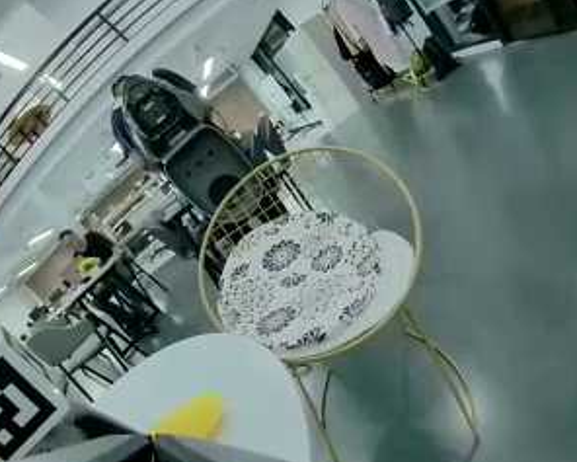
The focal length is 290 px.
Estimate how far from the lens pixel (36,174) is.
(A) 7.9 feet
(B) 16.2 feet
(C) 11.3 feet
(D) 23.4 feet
C
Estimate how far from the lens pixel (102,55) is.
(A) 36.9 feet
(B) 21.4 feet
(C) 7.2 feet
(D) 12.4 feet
D
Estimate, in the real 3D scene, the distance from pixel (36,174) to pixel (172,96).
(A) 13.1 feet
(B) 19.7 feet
A
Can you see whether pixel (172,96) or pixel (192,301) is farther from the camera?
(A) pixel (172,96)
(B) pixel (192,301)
B
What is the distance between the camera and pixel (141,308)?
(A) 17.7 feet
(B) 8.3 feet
B
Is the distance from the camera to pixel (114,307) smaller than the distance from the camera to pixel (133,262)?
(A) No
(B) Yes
B
